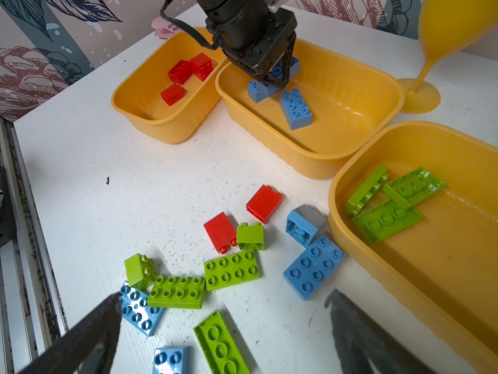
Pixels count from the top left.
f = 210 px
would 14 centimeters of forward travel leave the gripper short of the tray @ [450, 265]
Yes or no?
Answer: no
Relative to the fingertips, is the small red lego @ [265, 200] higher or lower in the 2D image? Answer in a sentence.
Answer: In the 2D image, the small red lego @ [265, 200] appears higher than the fingertips.
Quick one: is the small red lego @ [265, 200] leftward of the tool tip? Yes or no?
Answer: no
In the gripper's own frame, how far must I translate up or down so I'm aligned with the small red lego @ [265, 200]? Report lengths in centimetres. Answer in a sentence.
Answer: The up/down move of the end effector in its own frame that lines it up with the small red lego @ [265, 200] is 5.7 centimeters down.
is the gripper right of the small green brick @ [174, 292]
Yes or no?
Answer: yes
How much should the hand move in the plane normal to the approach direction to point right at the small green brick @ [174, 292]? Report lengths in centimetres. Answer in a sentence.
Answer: Go 5.8 centimeters to the left and 12.7 centimeters down.
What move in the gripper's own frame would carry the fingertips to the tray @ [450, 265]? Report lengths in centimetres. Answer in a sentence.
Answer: Measured from the fingertips in the gripper's frame, the tray @ [450, 265] lies 23.2 centimeters to the right, 8.1 centimeters down and 9.3 centimeters forward.
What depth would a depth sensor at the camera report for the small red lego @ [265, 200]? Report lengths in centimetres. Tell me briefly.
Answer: 27.7 centimeters, roughly.
